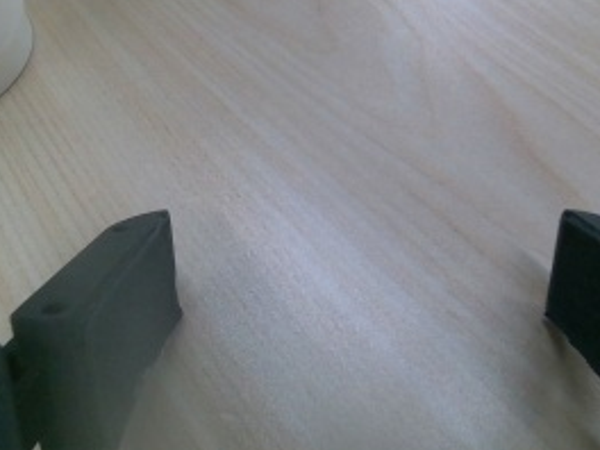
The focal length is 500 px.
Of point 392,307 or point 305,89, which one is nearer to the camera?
point 392,307

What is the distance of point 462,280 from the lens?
0.11 meters

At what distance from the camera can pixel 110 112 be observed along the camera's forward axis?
0.432 ft

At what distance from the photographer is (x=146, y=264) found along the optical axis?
0.08 metres

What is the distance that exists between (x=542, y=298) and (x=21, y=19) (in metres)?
0.15

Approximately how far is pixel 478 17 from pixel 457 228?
72mm

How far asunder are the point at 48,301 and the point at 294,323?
5.2 cm

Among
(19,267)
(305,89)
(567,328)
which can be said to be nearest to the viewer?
(567,328)

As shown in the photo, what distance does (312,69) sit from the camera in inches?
5.36

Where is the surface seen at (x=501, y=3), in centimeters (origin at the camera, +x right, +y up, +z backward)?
(6.1, 6.8, -14.6)

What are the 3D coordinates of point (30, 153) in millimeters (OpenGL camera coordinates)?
(-68, 18, -127)

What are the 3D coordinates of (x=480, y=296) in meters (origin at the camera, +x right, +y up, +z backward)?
(0.039, -0.015, -0.105)

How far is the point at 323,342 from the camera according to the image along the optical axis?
102 mm

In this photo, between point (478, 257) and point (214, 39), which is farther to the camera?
point (214, 39)

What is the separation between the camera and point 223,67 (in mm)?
138

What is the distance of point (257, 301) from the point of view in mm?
106

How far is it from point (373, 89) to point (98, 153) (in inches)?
2.88

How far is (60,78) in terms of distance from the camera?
138 millimetres

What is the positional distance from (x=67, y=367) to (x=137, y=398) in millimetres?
40

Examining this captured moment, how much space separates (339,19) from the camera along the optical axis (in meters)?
0.14

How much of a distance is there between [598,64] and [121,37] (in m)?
0.14

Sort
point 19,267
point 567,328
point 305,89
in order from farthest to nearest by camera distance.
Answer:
point 305,89 → point 19,267 → point 567,328
